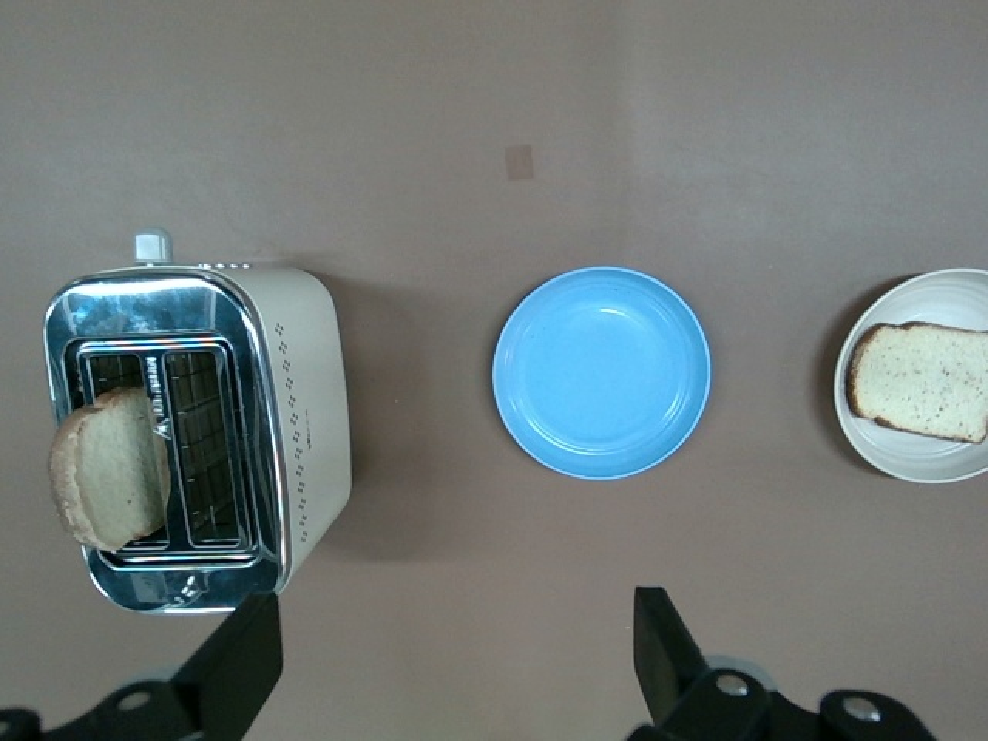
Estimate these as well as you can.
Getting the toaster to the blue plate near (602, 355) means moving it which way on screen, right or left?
Right.
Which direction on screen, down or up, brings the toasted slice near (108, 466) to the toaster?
Up.
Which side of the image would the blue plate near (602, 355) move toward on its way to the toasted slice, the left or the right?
Left.
